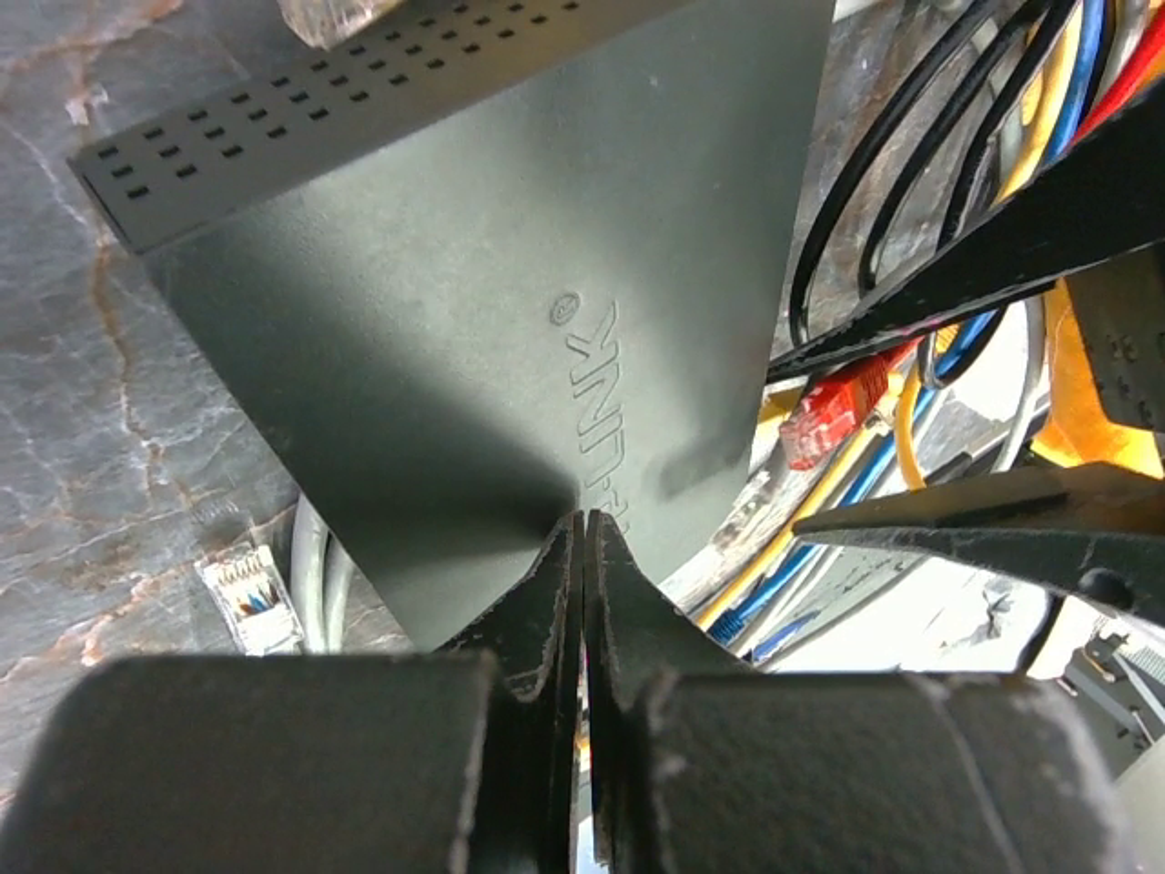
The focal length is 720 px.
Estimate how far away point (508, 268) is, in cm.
9.8
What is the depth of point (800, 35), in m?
0.107
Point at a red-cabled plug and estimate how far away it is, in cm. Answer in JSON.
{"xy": [830, 410], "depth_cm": 17.5}
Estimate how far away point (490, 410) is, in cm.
11.3
